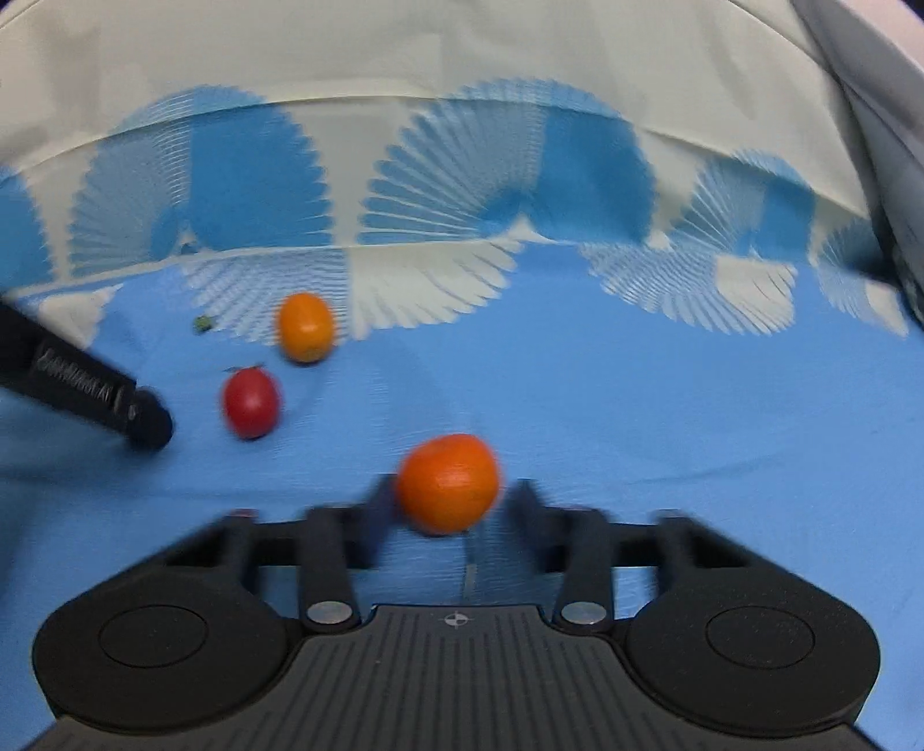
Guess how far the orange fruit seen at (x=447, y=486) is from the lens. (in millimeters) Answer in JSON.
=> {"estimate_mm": 121}
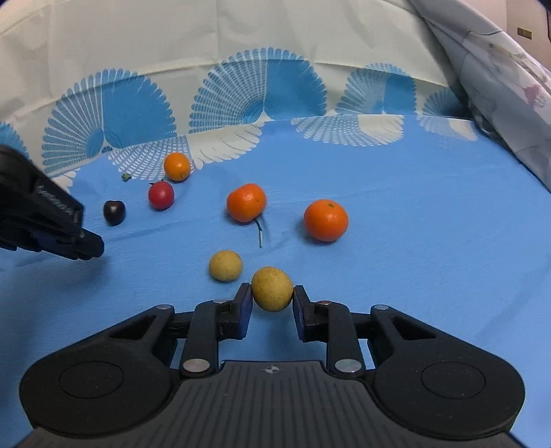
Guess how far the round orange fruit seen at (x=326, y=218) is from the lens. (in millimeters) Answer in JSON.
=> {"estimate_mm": 208}
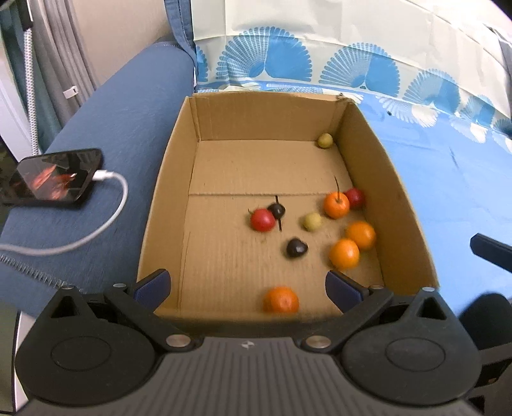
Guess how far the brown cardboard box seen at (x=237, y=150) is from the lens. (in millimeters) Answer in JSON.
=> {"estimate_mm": 411}
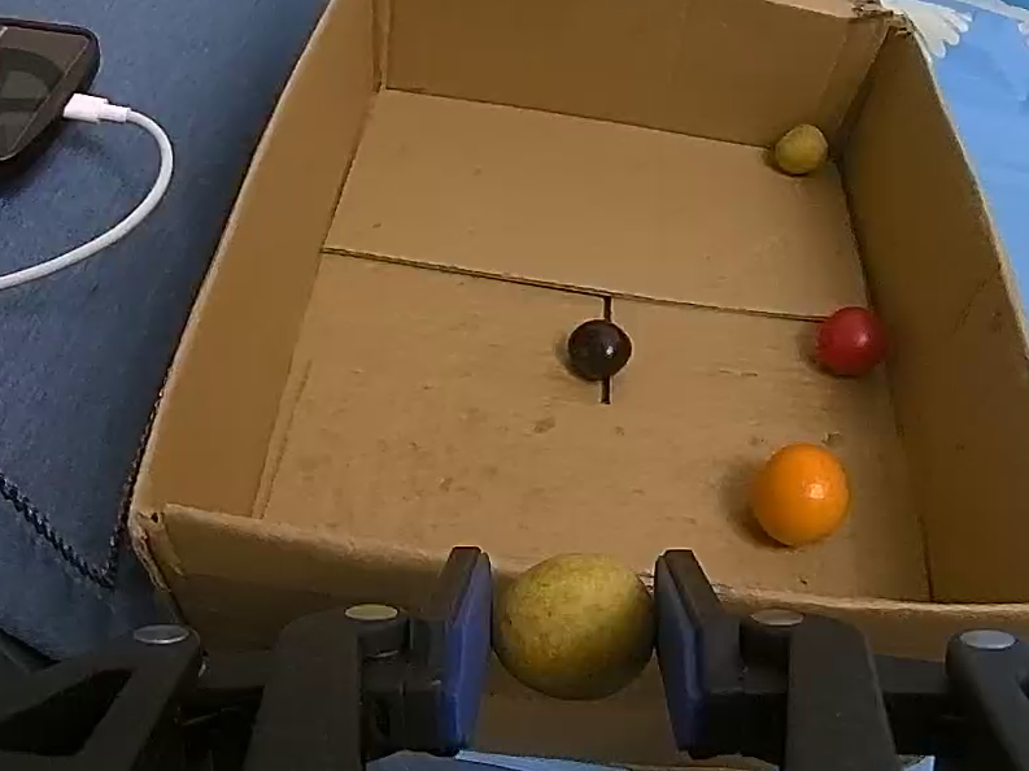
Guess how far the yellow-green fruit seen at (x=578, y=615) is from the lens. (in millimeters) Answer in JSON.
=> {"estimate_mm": 132}
